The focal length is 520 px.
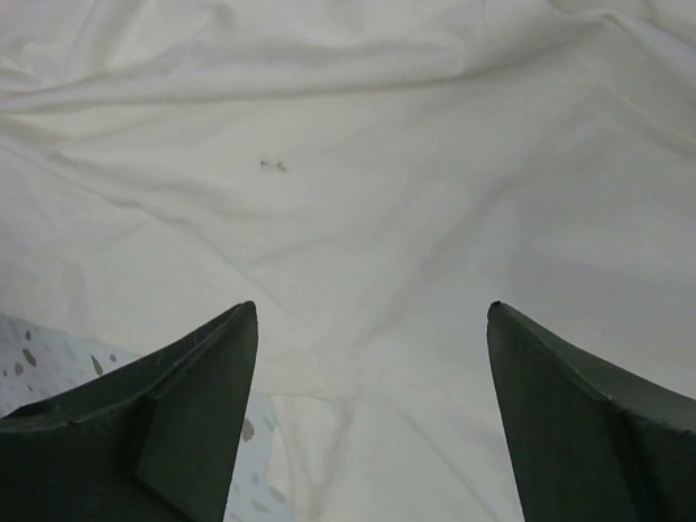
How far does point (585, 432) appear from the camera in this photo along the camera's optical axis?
7.8 cm

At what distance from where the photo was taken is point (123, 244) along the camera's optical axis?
1.224 ft

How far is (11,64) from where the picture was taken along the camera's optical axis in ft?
1.236

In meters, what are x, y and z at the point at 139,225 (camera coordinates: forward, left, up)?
(0.357, 0.142, 0.025)

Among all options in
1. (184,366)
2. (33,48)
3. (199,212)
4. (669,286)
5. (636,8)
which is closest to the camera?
(184,366)

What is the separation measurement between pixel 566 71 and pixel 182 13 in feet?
0.680

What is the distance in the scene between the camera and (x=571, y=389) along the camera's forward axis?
8.4cm

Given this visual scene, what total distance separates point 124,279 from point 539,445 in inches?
13.78

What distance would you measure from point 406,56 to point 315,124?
59 millimetres

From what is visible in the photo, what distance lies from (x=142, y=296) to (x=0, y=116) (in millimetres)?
184

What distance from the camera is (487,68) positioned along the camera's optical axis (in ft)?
0.684

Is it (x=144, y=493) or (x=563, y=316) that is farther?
(x=563, y=316)

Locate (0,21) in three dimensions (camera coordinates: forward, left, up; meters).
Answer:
(0.368, 0.244, 0.169)

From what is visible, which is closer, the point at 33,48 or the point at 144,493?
the point at 144,493

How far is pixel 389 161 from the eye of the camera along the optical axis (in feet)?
0.804

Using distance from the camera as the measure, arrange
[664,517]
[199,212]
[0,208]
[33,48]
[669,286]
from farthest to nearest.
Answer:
[0,208] → [33,48] → [199,212] → [669,286] → [664,517]

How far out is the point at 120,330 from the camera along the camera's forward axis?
0.409 metres

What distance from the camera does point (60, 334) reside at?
1.509ft

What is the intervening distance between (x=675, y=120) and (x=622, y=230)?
1.79 inches

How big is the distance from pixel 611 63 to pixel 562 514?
165mm

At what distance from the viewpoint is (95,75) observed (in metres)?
0.334

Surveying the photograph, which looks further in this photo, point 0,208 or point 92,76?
point 0,208

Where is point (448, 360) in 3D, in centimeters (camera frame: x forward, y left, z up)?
(26.2, -5.2, -5.1)
